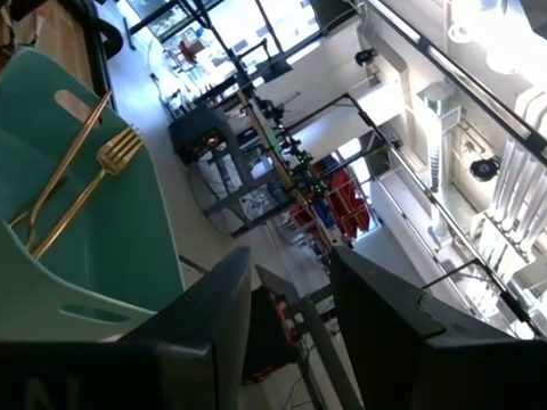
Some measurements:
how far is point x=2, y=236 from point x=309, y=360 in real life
2.734 m
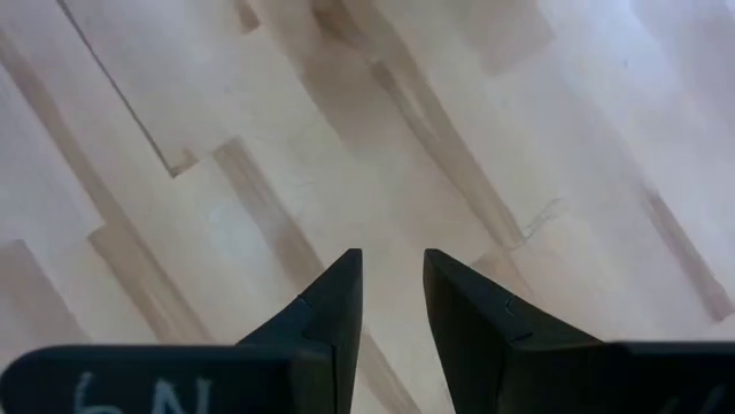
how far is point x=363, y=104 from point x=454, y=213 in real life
0.077 m
